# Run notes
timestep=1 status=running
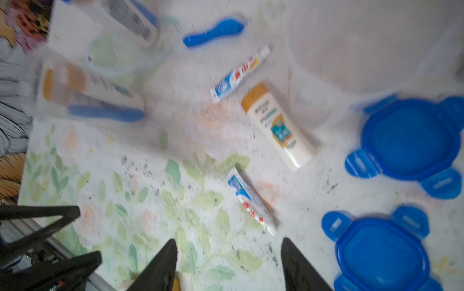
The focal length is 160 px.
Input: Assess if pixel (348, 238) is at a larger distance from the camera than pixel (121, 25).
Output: No
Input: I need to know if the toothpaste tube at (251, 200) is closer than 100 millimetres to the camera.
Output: No
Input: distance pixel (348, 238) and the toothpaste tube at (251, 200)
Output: 127 millimetres
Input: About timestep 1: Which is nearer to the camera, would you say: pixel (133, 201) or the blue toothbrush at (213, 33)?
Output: The blue toothbrush at (213, 33)
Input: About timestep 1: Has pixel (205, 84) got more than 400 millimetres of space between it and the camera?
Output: No
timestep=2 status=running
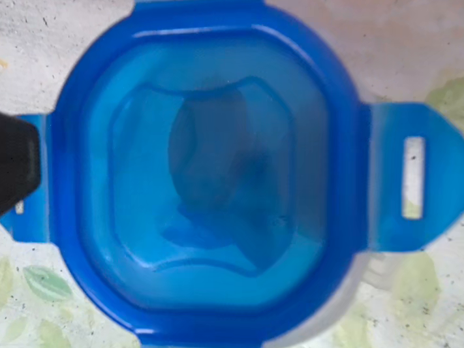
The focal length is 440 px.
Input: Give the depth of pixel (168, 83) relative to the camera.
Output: 115 millimetres
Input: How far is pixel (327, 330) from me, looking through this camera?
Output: 253 millimetres
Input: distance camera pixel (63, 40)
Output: 269 millimetres
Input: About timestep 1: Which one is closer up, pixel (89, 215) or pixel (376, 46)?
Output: Pixel (376, 46)
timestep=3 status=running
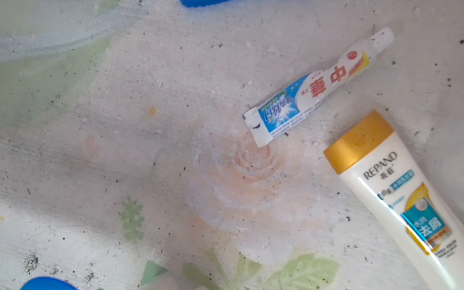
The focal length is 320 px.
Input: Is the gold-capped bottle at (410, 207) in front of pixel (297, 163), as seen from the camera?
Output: Yes
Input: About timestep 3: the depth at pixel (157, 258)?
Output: 248 millimetres
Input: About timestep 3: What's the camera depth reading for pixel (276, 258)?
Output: 235 millimetres
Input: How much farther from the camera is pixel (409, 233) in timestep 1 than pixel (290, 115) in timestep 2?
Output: 76 millimetres
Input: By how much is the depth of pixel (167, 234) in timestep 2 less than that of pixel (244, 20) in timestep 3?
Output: 136 millimetres
